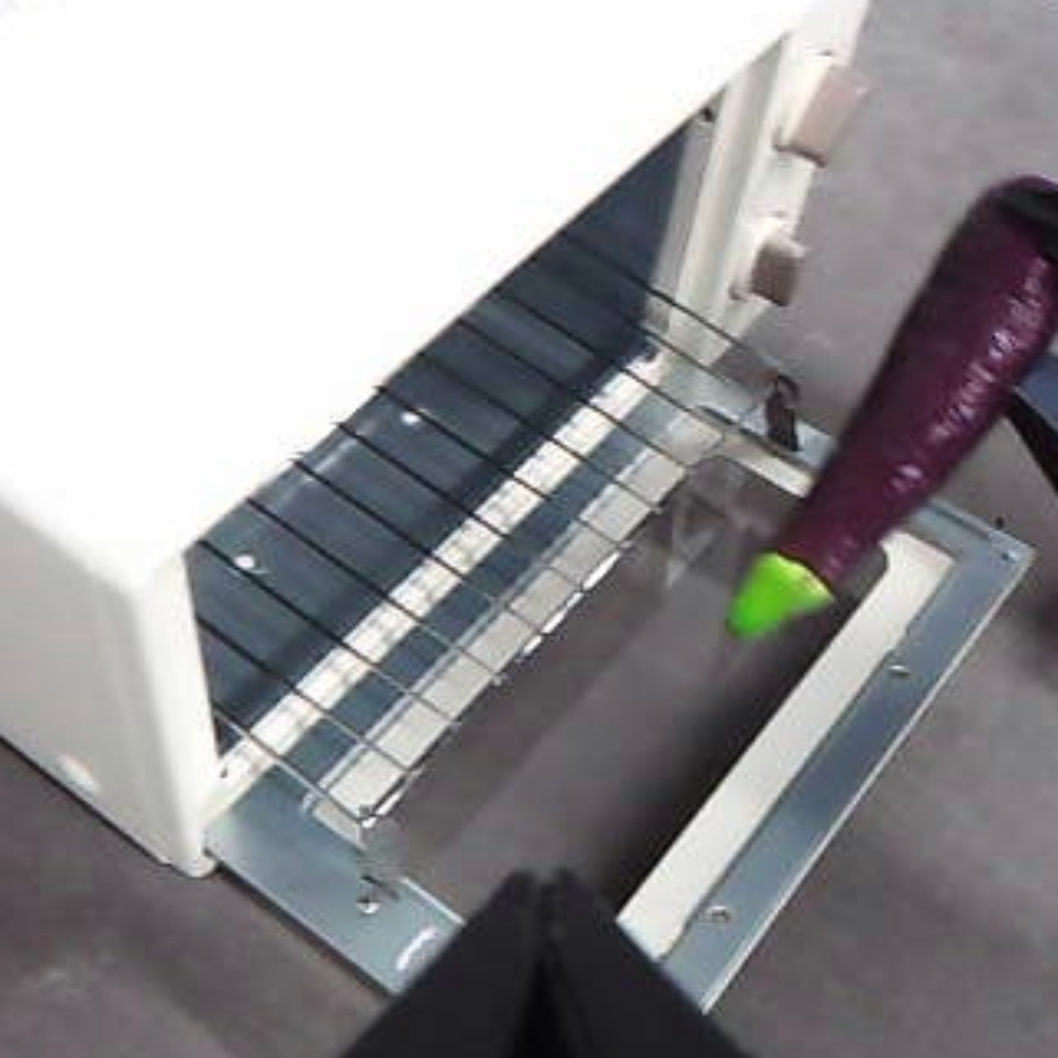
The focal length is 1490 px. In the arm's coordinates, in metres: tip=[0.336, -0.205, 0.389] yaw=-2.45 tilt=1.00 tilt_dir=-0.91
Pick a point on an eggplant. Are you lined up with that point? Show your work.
Eggplant: pixel (927, 410)
Where the gripper would land if it went straight down: below the picture
Gap right in the picture ~ 0.130 m
Gap up in the picture ~ 0.276 m
Picture right, in the arm's axes = (cos(yaw), sin(yaw)) = (cos(-2.45), sin(-2.45)) = (-0.770, -0.638)
Picture up, in the arm's axes = (-sin(yaw), cos(yaw)) = (0.638, -0.770)
Move = gap right * picture right + gap up * picture up = 0.130 * (-0.770, -0.638) + 0.276 * (0.638, -0.770) = (0.076, -0.295) m
New position = tip + move = (0.336, -0.205) + (0.076, -0.295) = (0.412, -0.500) m
Distance to move = sqrt(0.076**2 + (-0.295)**2) = 0.305 m
Lined up (within 0.02 m)? 0.305 >= 0.02, so no
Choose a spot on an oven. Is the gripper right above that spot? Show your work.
Oven: pixel (222, 156)
Where the gripper would land if it went straight down: below the picture
Gap right in the picture ~ -0.081 m
Gap up in the picture ~ 0.307 m
Picture right, in the arm's axes = (cos(yaw), sin(yaw)) = (cos(-2.45), sin(-2.45)) = (-0.770, -0.638)
Picture up, in the arm's axes = (-sin(yaw), cos(yaw)) = (0.638, -0.770)
Move = gap right * picture right + gap up * picture up = -0.081 * (-0.770, -0.638) + 0.307 * (0.638, -0.770) = (0.258, -0.185) m
New position = tip + move = (0.336, -0.205) + (0.258, -0.185) = (0.594, -0.390) m
Distance to move = sqrt(0.258**2 + (-0.185)**2) = 0.317 m
Lined up (within 0.02 m)? 0.317 >= 0.02, so no
